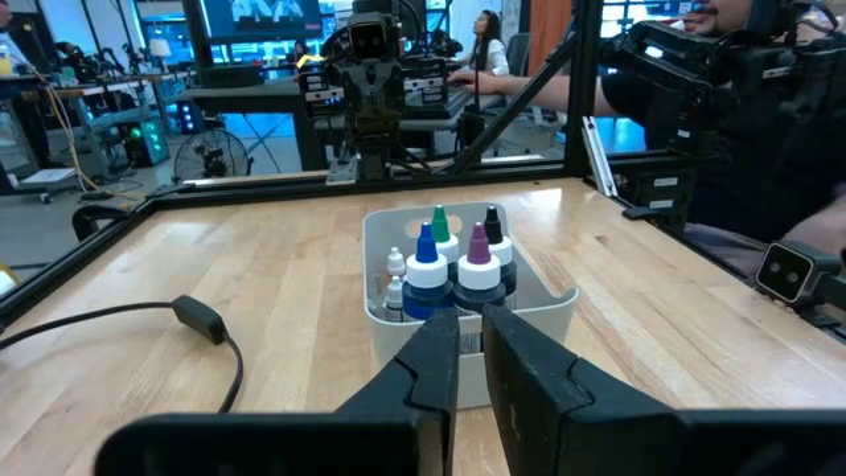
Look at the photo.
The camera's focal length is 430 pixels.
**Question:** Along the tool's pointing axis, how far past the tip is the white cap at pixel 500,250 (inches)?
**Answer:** Roughly 6.9 inches.

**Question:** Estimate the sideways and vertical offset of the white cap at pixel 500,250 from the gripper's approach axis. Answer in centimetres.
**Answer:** It's 3.9 centimetres right and 4.9 centimetres down in the gripper's frame.

